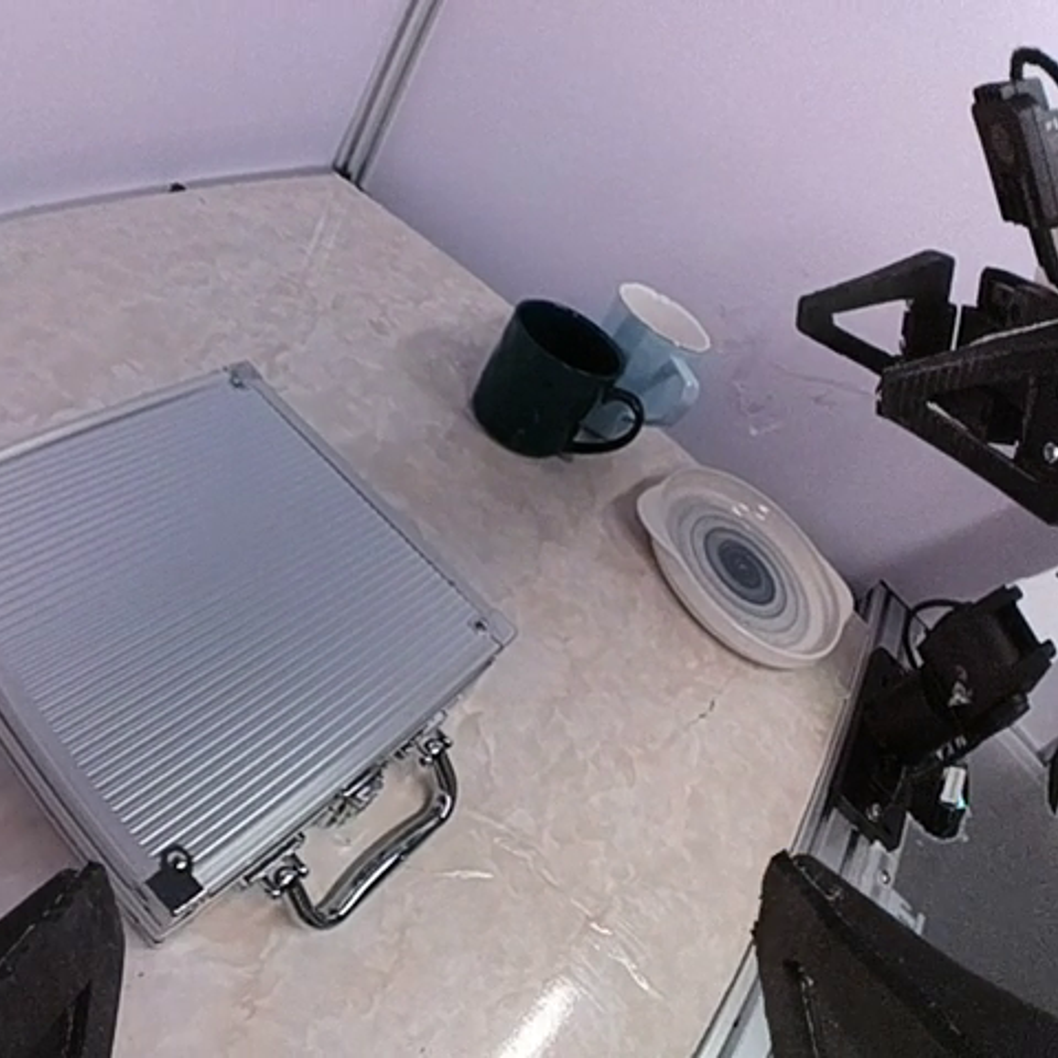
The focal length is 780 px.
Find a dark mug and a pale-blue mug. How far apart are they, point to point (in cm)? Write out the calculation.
Dark mug: pixel (552, 369), depth ~ 50.8 cm
Pale-blue mug: pixel (655, 331), depth ~ 54.0 cm
Offset in the image plane ~ 9.2 cm
Depth offset = 54.0 - 50.8 = 3.2 cm
Distance = sqrt(offset in the image plane**2 + depth offset**2) = sqrt(9.2**2 + 3.2**2) = 9.7 cm
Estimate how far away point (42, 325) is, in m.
0.456
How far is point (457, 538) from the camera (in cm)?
47.8
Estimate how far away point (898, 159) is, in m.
0.518
